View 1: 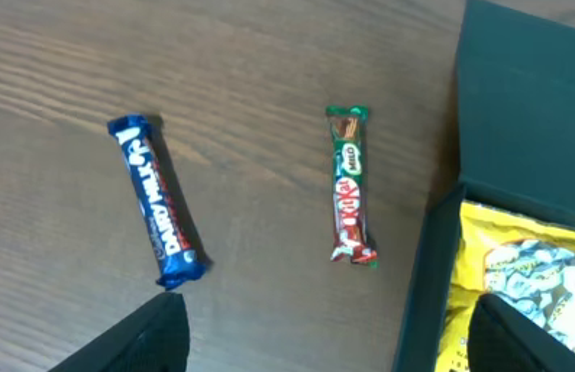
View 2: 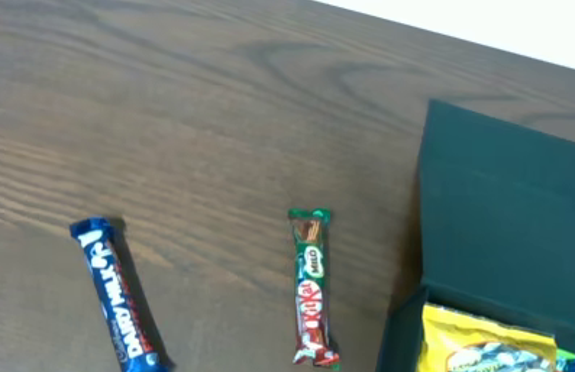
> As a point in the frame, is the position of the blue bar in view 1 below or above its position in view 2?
above
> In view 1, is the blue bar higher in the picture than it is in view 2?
yes
